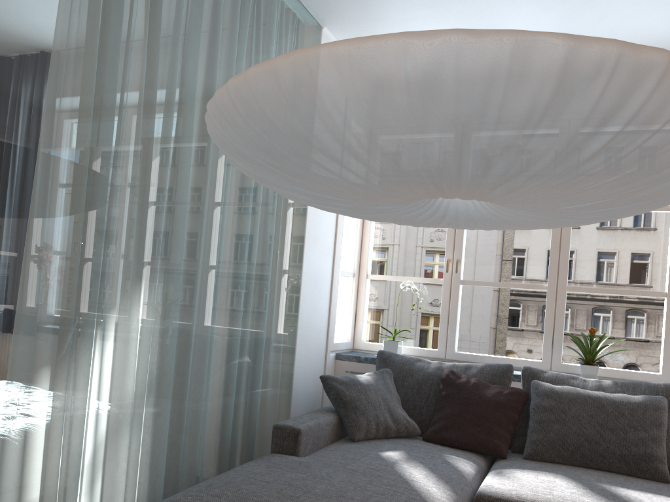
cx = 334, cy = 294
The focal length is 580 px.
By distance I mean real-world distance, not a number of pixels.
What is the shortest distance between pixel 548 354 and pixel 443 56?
3.12 meters

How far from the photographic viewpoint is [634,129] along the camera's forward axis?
1097 millimetres

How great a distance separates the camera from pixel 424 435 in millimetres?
3166

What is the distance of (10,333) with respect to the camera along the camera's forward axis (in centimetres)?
168

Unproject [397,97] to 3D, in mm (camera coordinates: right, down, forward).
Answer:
(117, -369, 1085)

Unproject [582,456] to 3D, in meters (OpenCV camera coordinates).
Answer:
(1.22, 0.80, 2.85)

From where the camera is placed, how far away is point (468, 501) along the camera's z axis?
244 centimetres

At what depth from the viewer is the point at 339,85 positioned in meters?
1.11

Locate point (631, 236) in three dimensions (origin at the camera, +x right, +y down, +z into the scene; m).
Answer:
(26.97, -5.29, 52.59)

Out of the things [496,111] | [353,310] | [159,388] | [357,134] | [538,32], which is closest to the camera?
[538,32]

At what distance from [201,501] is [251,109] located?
137 cm

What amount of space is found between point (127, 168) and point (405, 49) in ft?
4.45

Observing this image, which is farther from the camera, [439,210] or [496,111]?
[439,210]

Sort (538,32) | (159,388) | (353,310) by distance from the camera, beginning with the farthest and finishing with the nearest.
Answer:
(353,310) > (159,388) > (538,32)

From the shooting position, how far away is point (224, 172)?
2.62 meters

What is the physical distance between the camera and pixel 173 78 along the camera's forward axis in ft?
7.40

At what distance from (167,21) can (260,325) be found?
147 centimetres

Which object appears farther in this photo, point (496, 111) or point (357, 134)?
point (357, 134)

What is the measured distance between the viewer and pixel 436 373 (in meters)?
3.40

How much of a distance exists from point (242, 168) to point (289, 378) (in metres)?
1.90

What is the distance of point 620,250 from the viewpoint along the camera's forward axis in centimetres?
5309

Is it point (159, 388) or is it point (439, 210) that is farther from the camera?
point (159, 388)

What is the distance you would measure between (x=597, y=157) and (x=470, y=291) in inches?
2369
